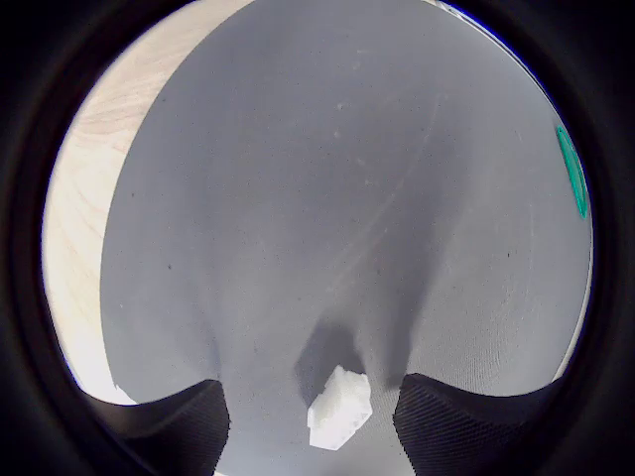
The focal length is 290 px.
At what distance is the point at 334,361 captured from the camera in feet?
0.281

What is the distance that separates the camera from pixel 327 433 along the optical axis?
64 mm

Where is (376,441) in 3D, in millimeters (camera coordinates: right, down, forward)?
(25, 88, 88)

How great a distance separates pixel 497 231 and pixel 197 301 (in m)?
0.111

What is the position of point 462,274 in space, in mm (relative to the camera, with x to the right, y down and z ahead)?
(49, 10, 85)

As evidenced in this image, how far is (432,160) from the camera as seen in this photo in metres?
0.083

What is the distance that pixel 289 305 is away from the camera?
0.277 feet

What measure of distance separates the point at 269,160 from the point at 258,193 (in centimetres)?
1.1

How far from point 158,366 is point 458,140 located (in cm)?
15.0

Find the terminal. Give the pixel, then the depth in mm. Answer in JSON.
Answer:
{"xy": [338, 409], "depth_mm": 66}

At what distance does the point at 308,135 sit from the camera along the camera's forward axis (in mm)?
82

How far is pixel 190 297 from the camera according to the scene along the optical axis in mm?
84

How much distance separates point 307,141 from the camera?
8.2 centimetres

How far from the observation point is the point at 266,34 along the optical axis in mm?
80

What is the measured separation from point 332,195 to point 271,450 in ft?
0.371
